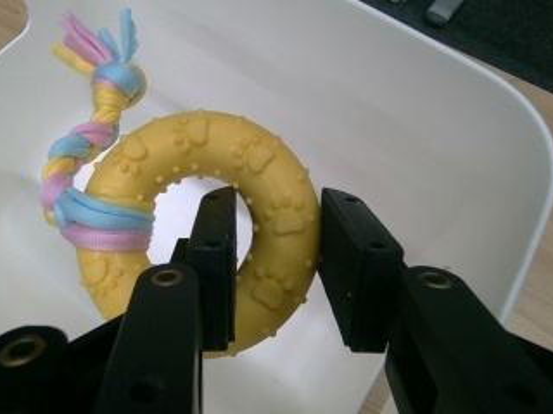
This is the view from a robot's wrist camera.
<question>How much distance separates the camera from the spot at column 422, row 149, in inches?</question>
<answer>Maybe 7 inches.</answer>
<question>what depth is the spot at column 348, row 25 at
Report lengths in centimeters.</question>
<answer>Looks like 15 centimeters.</answer>
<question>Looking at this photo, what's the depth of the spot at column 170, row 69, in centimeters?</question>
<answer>Estimated at 25 centimeters.</answer>
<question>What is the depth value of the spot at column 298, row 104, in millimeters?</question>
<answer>Depth: 205 millimeters.</answer>
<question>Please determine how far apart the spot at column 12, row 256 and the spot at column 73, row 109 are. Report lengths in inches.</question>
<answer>About 4 inches apart.</answer>
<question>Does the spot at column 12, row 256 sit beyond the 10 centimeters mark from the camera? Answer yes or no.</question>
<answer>yes</answer>
